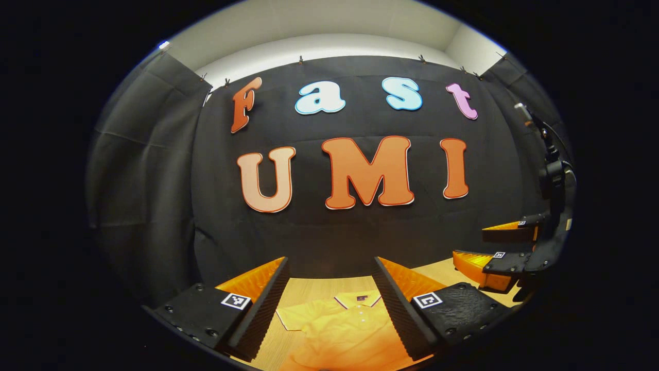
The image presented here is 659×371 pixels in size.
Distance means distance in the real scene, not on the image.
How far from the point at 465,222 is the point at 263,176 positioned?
1005 mm

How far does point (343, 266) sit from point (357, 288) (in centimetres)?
16.5

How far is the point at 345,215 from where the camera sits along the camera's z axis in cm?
69.8

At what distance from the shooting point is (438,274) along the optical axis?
0.513 meters

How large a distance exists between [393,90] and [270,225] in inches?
37.91

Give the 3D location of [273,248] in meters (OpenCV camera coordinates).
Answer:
(-0.266, 0.317, 0.709)

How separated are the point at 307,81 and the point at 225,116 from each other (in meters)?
0.508

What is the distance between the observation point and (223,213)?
2.333ft

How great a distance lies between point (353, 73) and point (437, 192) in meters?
0.816

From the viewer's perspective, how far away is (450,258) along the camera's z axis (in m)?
0.619

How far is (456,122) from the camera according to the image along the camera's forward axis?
55.6cm

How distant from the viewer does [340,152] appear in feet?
2.230

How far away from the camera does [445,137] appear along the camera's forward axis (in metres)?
0.591

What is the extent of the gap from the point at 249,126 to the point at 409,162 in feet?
2.576

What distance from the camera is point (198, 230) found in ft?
2.289

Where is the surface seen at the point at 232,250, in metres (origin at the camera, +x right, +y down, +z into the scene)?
(-0.509, 0.361, 0.702)

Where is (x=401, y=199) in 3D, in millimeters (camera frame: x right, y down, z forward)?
(314, 48, 665)

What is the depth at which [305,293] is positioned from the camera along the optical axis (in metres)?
0.532
